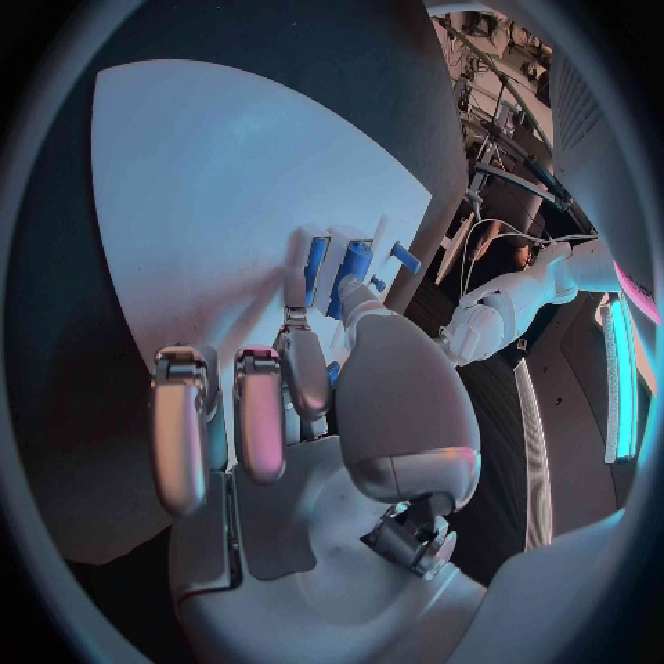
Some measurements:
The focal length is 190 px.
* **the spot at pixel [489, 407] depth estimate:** 1.351 m
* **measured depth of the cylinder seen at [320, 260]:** 0.133 m
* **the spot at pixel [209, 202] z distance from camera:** 0.070 m
